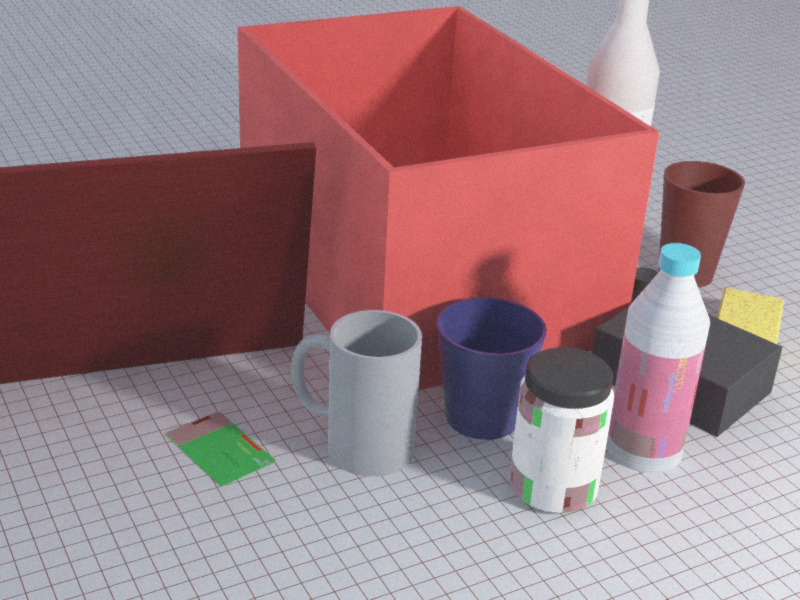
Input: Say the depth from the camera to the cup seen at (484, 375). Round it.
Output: 0.98 metres
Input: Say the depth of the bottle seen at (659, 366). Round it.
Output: 0.94 metres
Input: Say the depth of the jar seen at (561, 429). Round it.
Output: 0.90 metres
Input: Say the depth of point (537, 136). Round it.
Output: 1.23 metres
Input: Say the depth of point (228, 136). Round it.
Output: 1.56 metres
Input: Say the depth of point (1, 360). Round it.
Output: 1.04 metres
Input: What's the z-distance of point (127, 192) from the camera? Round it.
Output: 0.97 metres
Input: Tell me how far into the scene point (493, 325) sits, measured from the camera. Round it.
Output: 1.05 metres
